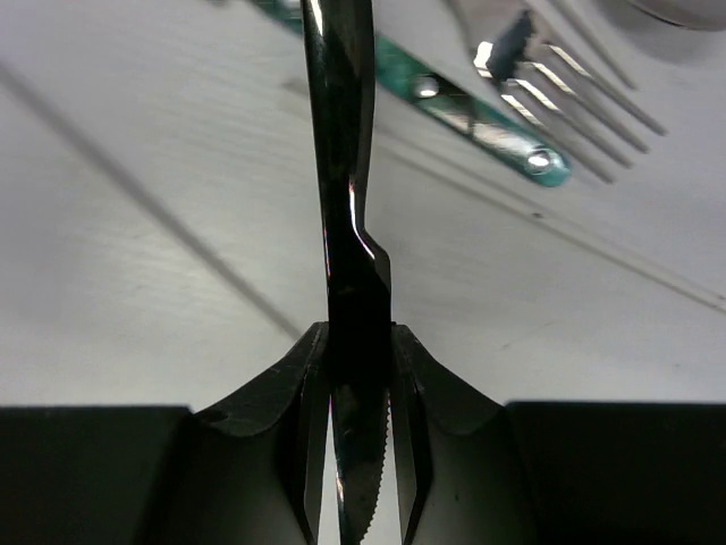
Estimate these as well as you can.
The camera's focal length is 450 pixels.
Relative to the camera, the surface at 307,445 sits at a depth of 9 centimetres.
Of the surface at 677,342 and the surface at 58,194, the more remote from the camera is the surface at 677,342.
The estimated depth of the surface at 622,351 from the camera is 18 centimetres.
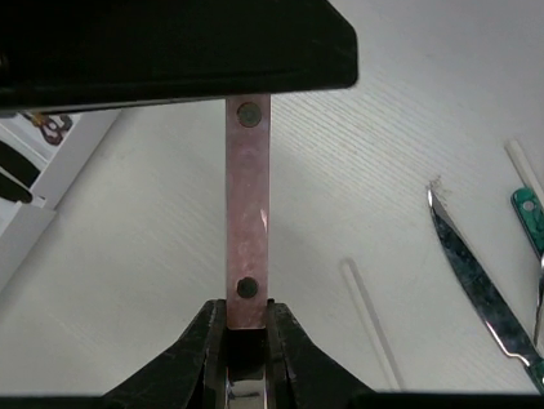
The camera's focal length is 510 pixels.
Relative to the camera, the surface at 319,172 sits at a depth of 35 centimetres.
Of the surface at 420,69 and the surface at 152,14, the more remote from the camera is the surface at 420,69.
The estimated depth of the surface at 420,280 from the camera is 32 centimetres.
